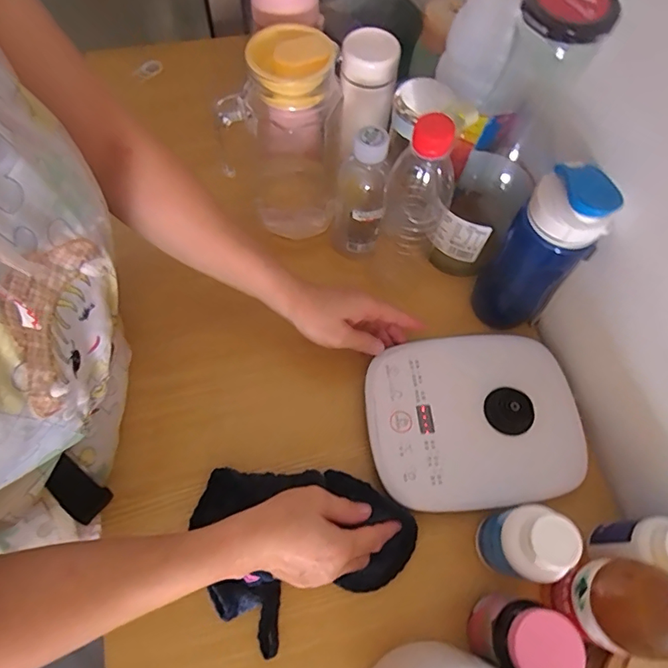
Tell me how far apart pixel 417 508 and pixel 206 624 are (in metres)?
0.21

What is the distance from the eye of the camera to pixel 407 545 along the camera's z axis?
1.409 ft

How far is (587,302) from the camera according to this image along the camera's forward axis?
18.07 inches

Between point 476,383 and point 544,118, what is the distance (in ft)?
0.83

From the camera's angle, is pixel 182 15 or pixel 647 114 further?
pixel 182 15

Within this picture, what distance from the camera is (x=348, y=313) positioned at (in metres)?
0.45

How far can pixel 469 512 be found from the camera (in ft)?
1.43

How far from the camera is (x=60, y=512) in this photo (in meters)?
0.39

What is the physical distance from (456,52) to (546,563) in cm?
43.8

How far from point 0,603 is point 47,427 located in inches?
4.58

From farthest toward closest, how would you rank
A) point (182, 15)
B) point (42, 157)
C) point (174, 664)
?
point (182, 15) → point (174, 664) → point (42, 157)

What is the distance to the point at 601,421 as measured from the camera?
1.528 feet

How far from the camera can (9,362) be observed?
0.25 m

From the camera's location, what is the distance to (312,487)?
1.301 ft

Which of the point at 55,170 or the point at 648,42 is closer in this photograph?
the point at 55,170

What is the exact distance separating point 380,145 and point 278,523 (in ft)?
1.10

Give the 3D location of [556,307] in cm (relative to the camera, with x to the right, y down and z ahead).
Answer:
(23.5, -2.8, 50.0)

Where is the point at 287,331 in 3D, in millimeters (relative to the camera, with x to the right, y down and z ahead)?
(-51, -3, 519)

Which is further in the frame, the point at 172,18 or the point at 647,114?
the point at 172,18

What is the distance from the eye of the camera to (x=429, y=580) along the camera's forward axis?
1.398 feet

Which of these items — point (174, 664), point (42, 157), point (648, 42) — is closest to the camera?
point (42, 157)

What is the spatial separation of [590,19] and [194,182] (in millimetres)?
322

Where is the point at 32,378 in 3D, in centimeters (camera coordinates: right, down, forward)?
(-16.7, 2.4, 26.2)
